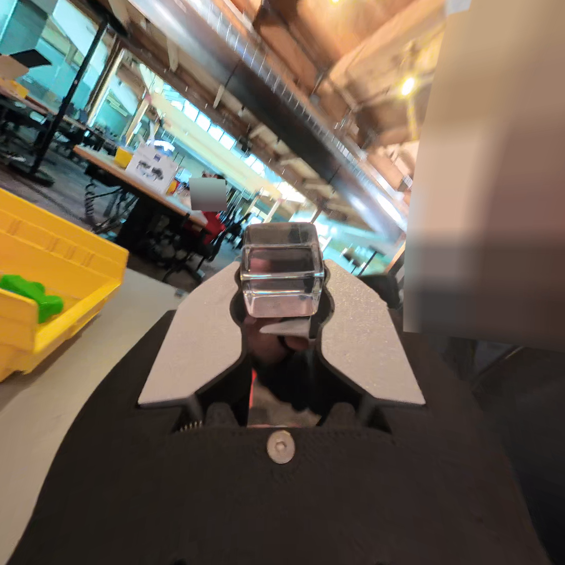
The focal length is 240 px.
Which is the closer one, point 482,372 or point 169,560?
point 169,560

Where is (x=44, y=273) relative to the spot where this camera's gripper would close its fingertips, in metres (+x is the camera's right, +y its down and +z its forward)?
(-0.356, -0.003, 0.212)

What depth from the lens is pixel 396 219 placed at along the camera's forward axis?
185.42 inches

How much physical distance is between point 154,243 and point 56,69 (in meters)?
5.06

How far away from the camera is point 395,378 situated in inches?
2.62

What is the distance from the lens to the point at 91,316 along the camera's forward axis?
1.034 ft

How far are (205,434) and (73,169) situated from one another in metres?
5.90

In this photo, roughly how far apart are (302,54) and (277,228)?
4.56m

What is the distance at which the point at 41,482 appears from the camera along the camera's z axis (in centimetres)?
18.1

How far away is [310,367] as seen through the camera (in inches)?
12.17

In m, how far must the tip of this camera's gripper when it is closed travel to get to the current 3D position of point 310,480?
0.11

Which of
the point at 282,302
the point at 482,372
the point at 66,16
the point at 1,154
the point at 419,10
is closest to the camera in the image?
the point at 282,302

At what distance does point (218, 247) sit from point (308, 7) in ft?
9.97

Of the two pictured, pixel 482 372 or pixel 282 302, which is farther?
pixel 482 372

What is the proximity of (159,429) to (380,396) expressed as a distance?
0.06 m

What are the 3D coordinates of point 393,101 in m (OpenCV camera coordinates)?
(1.551, -2.534, 3.310)

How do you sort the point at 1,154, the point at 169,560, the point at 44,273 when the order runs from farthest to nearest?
the point at 1,154
the point at 44,273
the point at 169,560

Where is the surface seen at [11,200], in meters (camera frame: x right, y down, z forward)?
(-0.373, -0.113, 0.326)

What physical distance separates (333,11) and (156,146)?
256.6 centimetres

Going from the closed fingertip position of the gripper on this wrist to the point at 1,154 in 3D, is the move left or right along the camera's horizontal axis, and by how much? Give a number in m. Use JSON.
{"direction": "left", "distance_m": 3.203}

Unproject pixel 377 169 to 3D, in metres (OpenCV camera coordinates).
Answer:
(1.781, -2.105, 4.422)

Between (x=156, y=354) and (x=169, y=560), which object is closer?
(x=169, y=560)

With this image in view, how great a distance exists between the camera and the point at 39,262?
0.35m

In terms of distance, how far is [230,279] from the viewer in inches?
4.26

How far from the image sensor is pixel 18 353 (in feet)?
0.68

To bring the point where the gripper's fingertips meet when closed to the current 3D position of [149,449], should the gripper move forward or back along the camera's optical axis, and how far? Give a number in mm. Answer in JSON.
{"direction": "back", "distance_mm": 94}

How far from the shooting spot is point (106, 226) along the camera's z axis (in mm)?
2559
